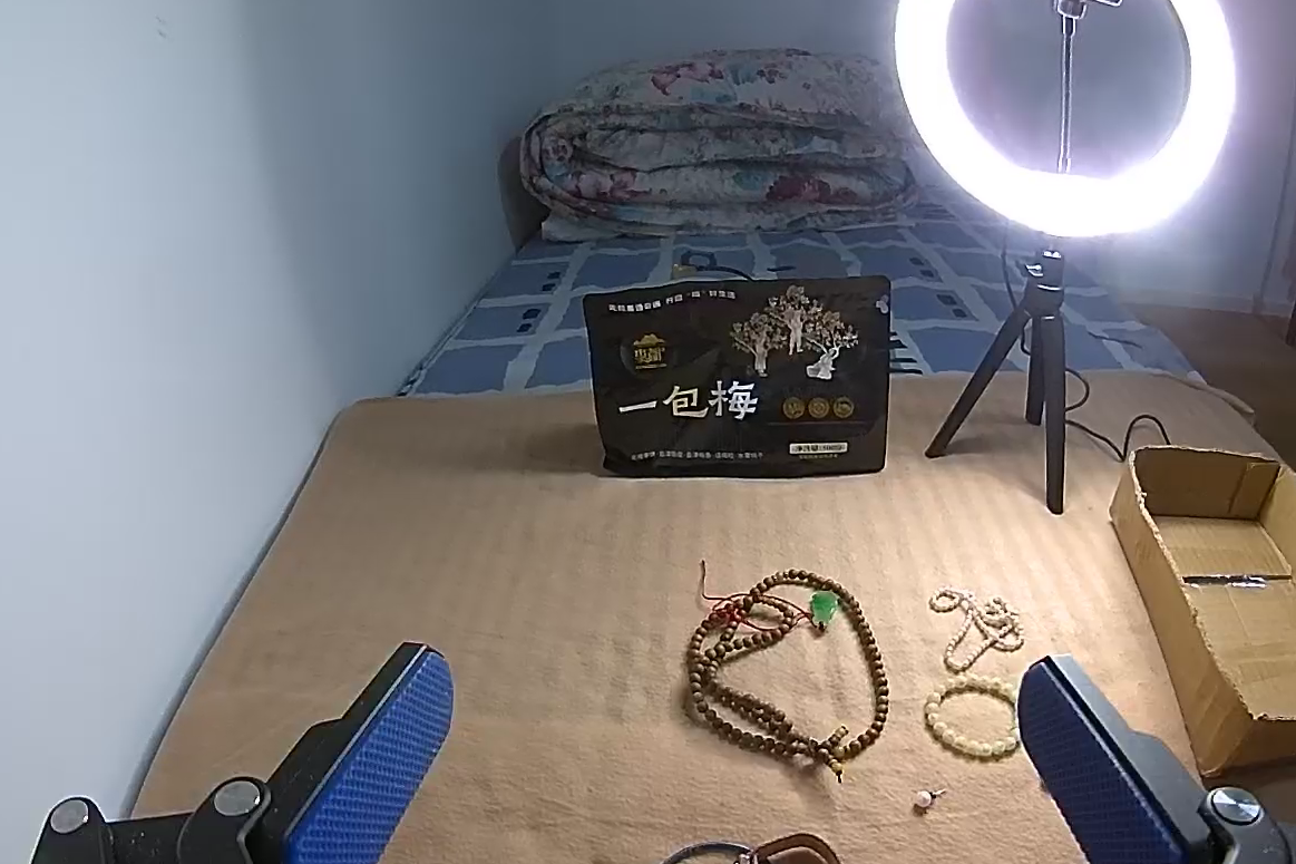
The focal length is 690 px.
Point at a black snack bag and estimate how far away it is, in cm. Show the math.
Pixel: (722, 377)
Edge pixels: (593, 380), (888, 375)
Apparent size = √((888 − 593)² + (380 − 375)²) = 295 px
Physical size ≈ 23.4 cm
Distance from the camera = focal length × physical size / apparent size = 690 × 23.4 / 295 = 54.7 cm
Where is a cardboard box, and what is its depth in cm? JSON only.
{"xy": [1285, 663], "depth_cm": 34.1}
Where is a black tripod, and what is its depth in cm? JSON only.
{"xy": [1038, 311], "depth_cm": 49.1}
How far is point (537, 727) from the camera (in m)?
0.364
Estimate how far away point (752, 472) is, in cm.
56.4
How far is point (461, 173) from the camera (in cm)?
91.7
